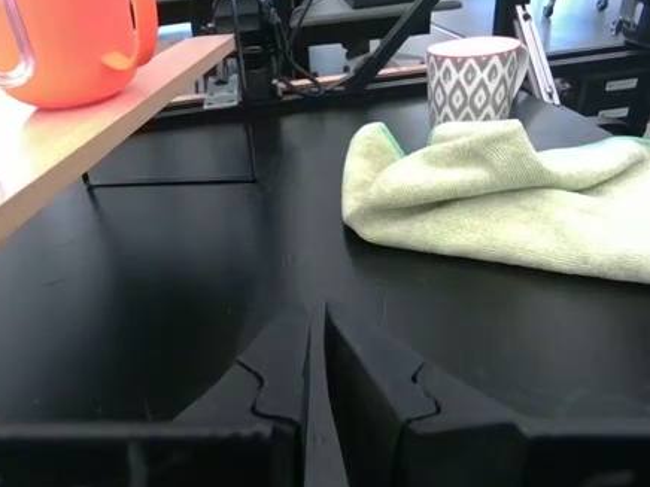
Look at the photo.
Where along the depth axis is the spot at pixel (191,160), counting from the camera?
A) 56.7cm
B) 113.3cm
A) 56.7cm
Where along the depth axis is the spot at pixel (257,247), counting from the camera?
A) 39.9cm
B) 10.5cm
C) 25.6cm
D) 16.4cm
A) 39.9cm
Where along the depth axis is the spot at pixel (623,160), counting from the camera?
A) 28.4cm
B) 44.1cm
B) 44.1cm
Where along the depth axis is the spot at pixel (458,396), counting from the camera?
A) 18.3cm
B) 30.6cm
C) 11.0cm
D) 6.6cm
D) 6.6cm
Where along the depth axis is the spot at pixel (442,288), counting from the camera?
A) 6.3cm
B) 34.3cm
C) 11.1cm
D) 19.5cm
B) 34.3cm
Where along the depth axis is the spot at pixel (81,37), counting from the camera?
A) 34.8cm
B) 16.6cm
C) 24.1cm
C) 24.1cm
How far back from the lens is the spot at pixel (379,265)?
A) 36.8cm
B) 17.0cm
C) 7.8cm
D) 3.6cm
A) 36.8cm
